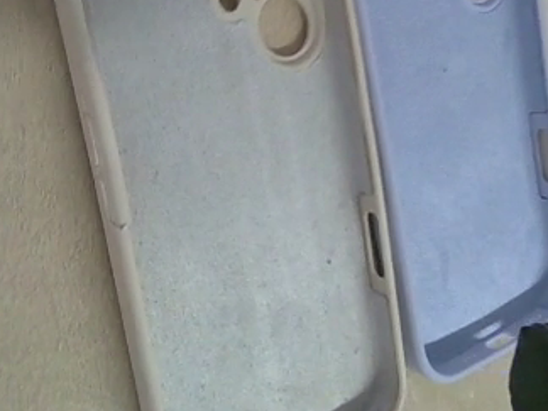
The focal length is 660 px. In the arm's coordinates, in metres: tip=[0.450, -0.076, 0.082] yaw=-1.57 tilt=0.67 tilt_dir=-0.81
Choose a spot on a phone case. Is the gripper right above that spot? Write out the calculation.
Phone case: at (455, 63)
Where the gripper would land: (88, 276)
Offset right in the picture ≈ 0.116 m
Offset up in the picture ≈ 0.052 m
Picture right, in the arm's axes = (cos(yaw), sin(yaw)) = (cos(-1.57), sin(-1.57)) = (0.001, -1.000)
Picture up, in the arm's axes = (-sin(yaw), cos(yaw)) = (1.000, 0.001)
Move = offset right × picture right + offset up × picture up = 0.116 × (0.001, -1.000) + 0.052 × (1.000, 0.001) = (0.052, -0.116) m
Goal = tip + move = (0.450, -0.076) + (0.052, -0.116) = (0.502, -0.192) m
Length of the move = √(0.052² + (-0.116)²) = 0.127 m
Lined up (within 0.02 m)? 0.127 ≥ 0.02, so no
